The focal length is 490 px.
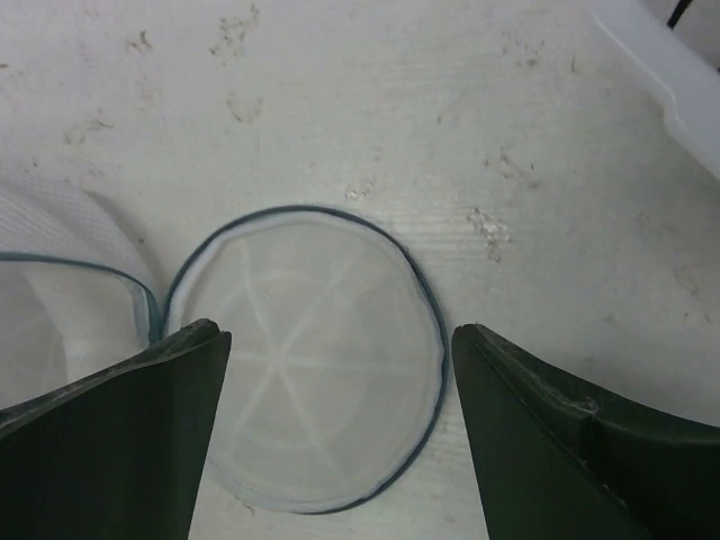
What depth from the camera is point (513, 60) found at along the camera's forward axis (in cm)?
23.8

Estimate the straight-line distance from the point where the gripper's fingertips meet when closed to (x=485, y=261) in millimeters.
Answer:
113

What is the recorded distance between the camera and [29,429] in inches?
2.48

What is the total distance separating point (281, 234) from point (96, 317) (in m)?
0.106

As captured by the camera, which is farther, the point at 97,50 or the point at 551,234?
the point at 97,50

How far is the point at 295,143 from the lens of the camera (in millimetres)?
270

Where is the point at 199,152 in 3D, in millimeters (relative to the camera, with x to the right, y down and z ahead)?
(-96, -70, 288)

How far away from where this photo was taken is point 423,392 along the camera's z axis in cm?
24.2

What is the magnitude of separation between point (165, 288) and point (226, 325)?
1.85 inches

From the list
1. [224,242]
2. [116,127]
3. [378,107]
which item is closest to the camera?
[378,107]

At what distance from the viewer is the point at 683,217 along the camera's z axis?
8.40 inches

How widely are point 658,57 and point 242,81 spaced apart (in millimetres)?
221

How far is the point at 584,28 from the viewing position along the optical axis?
22.9cm

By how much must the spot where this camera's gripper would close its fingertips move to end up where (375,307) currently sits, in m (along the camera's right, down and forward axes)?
(0.015, 0.001, 0.102)

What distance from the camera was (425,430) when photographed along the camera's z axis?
240 millimetres

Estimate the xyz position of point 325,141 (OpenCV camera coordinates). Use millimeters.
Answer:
(-19, -70, 265)

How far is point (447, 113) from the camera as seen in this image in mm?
246

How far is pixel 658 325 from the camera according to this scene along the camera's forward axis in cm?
21.4

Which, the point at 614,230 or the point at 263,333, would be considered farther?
the point at 263,333

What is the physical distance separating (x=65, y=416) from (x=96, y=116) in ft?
0.982

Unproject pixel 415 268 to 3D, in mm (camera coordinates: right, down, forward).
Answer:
(28, -1, 245)

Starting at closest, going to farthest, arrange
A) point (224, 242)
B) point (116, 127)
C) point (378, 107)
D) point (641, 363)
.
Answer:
point (641, 363) < point (378, 107) < point (224, 242) < point (116, 127)

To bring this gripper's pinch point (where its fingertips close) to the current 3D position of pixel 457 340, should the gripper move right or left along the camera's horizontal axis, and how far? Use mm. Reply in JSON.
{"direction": "right", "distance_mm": 36}

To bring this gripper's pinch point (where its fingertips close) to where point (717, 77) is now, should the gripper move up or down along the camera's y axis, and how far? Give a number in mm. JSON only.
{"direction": "up", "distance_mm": 65}

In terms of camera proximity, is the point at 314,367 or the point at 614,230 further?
the point at 314,367

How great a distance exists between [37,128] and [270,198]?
190 millimetres
